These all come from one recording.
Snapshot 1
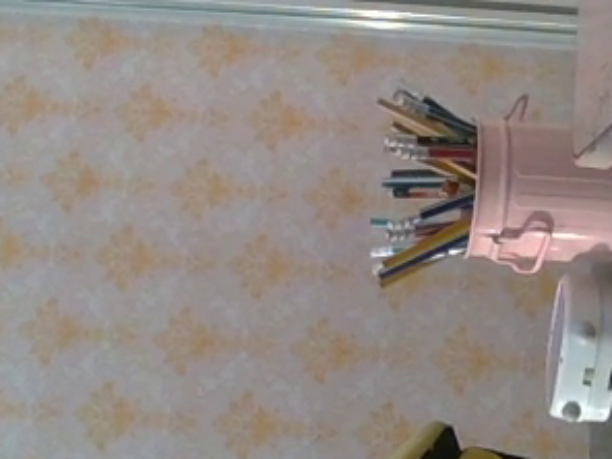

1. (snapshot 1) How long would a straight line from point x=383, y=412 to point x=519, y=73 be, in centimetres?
35
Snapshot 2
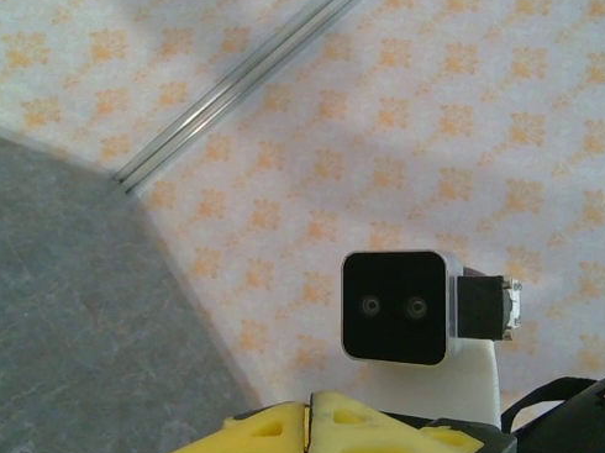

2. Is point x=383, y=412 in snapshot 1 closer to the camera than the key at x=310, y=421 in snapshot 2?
No.
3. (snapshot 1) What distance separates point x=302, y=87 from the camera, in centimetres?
79
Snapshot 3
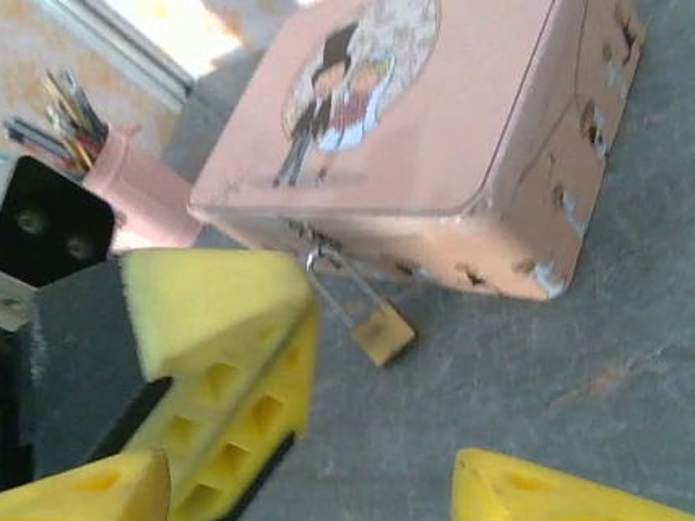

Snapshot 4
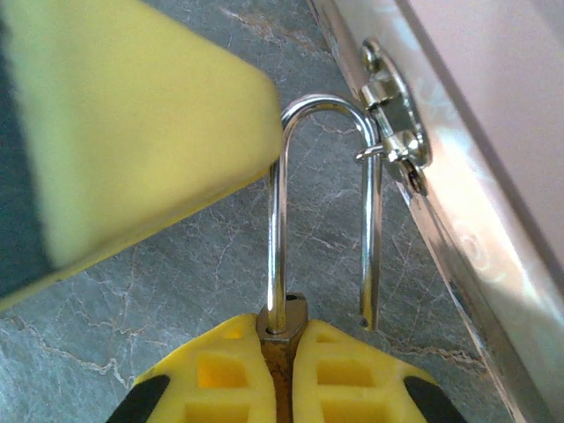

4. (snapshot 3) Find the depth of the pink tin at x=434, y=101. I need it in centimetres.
31
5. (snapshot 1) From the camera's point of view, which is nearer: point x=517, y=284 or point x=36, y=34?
point x=517, y=284
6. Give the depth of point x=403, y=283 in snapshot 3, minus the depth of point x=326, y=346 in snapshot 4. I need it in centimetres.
31
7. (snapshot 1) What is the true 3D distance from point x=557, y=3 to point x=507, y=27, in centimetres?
5
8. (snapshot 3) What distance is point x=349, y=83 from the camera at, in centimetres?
37
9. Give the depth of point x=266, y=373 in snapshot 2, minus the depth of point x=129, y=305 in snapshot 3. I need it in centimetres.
60
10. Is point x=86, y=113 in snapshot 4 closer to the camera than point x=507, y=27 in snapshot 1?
Yes.
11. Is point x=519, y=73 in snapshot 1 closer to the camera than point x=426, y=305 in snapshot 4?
No.
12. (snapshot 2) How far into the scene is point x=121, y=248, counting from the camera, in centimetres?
65
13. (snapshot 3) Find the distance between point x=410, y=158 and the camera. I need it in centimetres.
30
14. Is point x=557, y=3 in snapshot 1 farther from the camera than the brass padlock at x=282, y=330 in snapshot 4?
Yes.
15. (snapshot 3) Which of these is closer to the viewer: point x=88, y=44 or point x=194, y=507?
point x=194, y=507
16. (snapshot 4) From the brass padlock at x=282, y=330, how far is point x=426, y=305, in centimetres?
6
